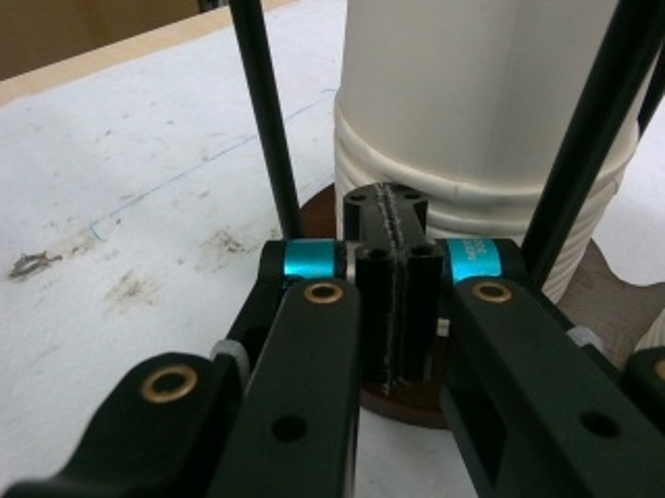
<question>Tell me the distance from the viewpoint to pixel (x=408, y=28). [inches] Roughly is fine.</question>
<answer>3 inches</answer>
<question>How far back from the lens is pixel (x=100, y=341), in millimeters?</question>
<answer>145 millimeters</answer>
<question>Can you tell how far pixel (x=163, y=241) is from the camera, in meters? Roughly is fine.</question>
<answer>0.18 meters</answer>
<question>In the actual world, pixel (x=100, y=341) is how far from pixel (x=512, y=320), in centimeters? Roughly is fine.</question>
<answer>13 centimeters</answer>
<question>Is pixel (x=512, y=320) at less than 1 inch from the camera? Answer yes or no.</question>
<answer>no</answer>
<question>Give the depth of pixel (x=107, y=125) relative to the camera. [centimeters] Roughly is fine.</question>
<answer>24 centimeters</answer>
